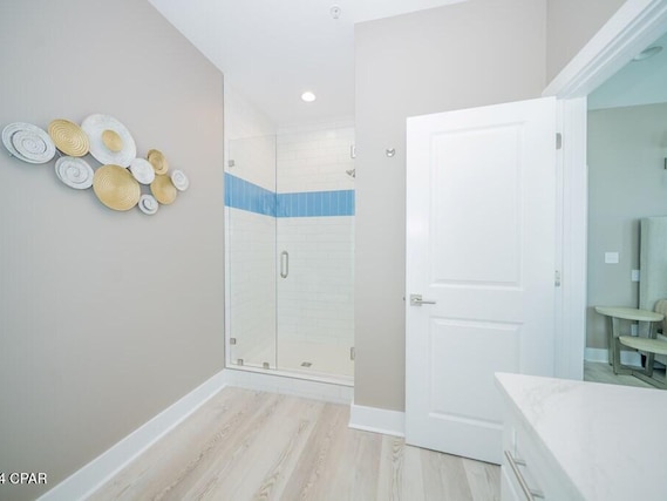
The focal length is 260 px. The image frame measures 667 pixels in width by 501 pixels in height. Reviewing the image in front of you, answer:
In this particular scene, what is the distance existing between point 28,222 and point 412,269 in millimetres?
1871

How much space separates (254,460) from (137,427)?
749 millimetres

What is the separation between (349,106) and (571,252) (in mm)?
2375

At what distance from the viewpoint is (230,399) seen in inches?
82.3

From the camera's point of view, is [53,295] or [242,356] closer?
[53,295]

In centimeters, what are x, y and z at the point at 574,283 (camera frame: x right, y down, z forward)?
(127, 17, 134)

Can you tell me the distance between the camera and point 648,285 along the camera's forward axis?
1.54m

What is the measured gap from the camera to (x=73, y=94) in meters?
1.27

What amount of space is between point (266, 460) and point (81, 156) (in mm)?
1893

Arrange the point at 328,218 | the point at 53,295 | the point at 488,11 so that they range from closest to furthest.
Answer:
1. the point at 53,295
2. the point at 488,11
3. the point at 328,218

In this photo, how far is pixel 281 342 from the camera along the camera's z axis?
113 inches

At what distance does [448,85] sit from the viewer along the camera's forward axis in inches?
62.6

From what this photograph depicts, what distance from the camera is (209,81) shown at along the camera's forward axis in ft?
7.01

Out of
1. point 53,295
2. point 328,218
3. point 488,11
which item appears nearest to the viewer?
point 53,295

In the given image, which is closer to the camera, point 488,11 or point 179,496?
point 179,496

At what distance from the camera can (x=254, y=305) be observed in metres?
2.73

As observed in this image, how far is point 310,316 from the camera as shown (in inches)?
118

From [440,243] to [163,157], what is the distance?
1851mm

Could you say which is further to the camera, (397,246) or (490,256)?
(397,246)

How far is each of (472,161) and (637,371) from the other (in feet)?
6.21

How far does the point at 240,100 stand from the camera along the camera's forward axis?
2564mm

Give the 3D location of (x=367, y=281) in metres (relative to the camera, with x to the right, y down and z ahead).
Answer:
(0.24, 0.21, 1.75)

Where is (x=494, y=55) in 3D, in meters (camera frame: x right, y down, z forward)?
(0.96, -1.16, 1.52)
